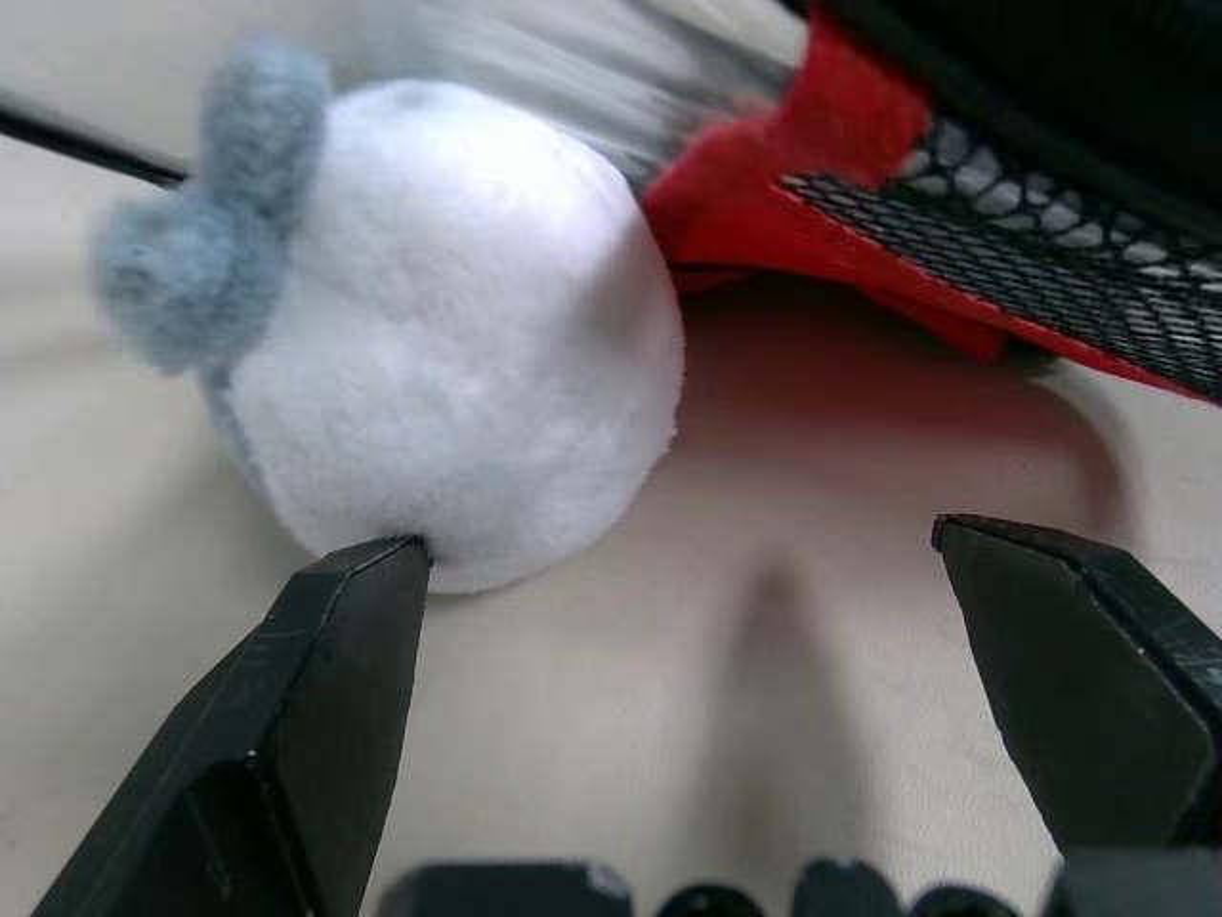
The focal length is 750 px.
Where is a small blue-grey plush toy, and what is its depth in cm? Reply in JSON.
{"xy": [409, 287], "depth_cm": 9.0}
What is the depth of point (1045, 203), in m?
0.070
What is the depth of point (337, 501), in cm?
9.7
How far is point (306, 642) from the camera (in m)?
0.068
